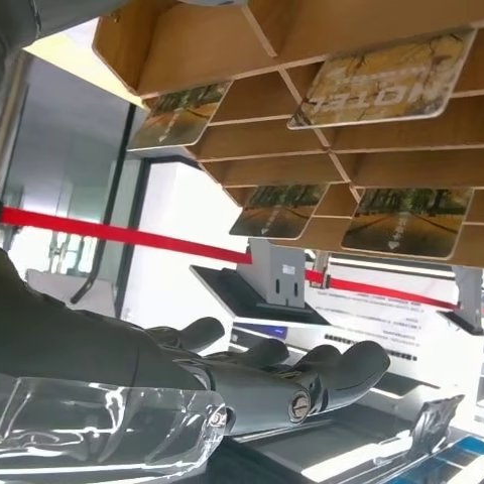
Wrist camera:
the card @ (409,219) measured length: 53 mm.
